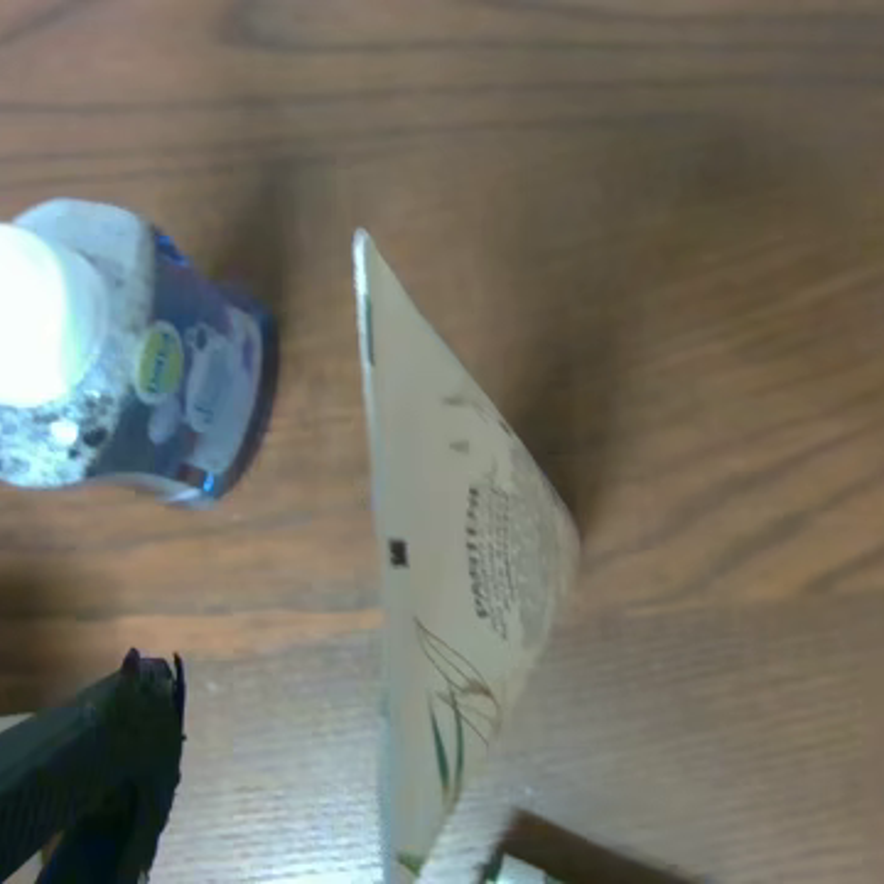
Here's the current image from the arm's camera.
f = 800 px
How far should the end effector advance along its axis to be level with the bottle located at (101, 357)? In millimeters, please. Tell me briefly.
Around 121mm to go.
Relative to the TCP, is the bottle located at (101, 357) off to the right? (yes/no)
no
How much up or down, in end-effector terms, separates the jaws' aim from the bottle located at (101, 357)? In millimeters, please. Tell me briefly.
6mm up.
